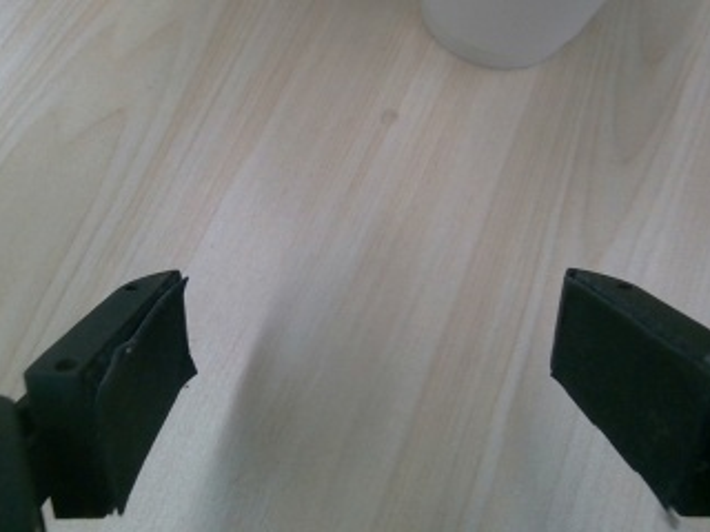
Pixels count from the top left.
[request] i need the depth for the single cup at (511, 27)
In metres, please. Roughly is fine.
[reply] Approximately 0.17 m.
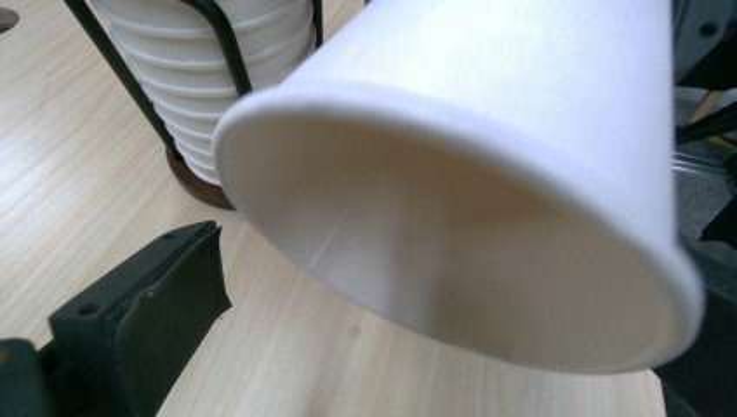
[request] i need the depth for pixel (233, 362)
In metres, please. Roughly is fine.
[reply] Approximately 0.18 m.
